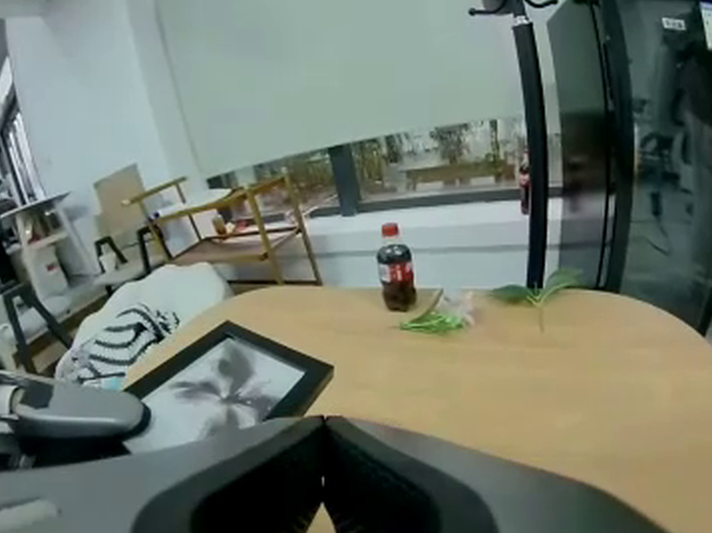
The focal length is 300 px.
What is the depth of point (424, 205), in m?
1.338
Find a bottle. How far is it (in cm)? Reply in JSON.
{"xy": [394, 255], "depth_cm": 48.4}
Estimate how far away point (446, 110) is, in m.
1.051
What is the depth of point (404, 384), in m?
0.374
